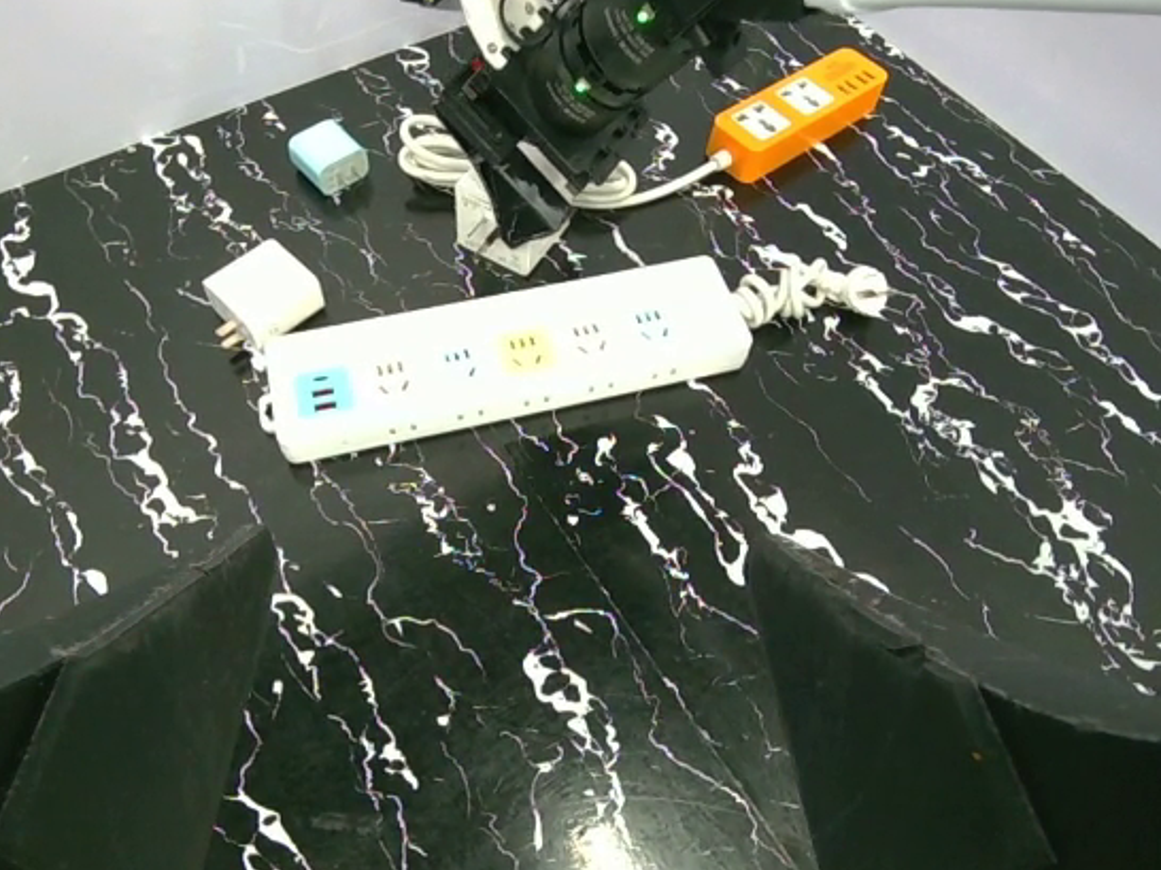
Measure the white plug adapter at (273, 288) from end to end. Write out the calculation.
Actual size ~ 6.1 cm
Edge pixels: (225, 320), (305, 268)
Size in pixels = sqrt((305 - 225)**2 + (320 - 268)**2) = 95 px
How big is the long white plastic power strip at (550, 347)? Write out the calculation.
Actual size ~ 29.7 cm
Edge pixels: (272, 403), (737, 310)
Size in pixels = sqrt((737 - 272)**2 + (403 - 310)**2) = 474 px
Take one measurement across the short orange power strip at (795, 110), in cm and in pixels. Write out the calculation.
Actual size ~ 5.7 cm
Edge pixels: (780, 81), (814, 144)
Size in pixels = sqrt((814 - 780)**2 + (144 - 81)**2) = 72 px
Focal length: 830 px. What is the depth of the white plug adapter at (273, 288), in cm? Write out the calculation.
Distance = focal length * actual size / size in pixels = 830 * 6.1 / 95 = 53.3 cm
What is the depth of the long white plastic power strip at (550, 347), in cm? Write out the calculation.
Distance = focal length * actual size / size in pixels = 830 * 29.7 / 474 = 52.0 cm
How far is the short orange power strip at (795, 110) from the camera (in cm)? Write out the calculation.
Distance = focal length * actual size / size in pixels = 830 * 5.7 / 72 = 65.7 cm
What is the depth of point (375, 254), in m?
0.59
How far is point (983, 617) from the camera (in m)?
0.47
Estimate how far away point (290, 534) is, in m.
0.48
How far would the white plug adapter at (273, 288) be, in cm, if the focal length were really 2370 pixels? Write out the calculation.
Distance = focal length * actual size / size in pixels = 2370 * 6.1 / 95 = 152.2 cm
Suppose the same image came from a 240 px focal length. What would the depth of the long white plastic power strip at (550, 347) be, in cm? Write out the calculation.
Distance = focal length * actual size / size in pixels = 240 * 29.7 / 474 = 15.0 cm
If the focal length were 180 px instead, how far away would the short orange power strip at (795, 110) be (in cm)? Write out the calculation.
Distance = focal length * actual size / size in pixels = 180 * 5.7 / 72 = 14.2 cm
